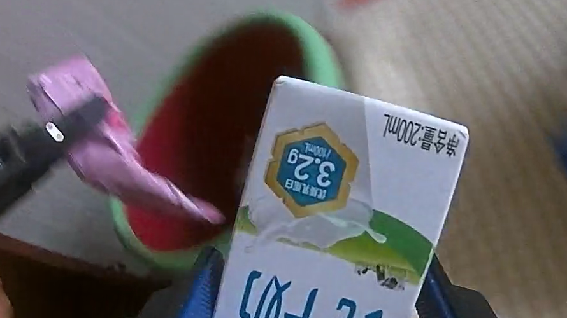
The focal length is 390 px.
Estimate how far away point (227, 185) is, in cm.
48.1
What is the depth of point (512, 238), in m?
0.200
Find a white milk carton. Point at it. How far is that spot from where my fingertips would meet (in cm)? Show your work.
Where the fingertips would meet: pixel (321, 267), depth: about 12.9 cm
White milk carton: pixel (350, 182), depth: about 9.6 cm
Forward = object depth - fingertip depth = 9.6 - 12.9 = -3.3 cm
Right of the fingertips: about 0.7 cm
Down from the fingertips: about -3.1 cm
Distance = sqrt(forward^2 + right^2 + down^2) = sqrt((-3.3)^2 + 0.7^2 + (-3.1)^2) = 4.6 cm
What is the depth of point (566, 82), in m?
0.217
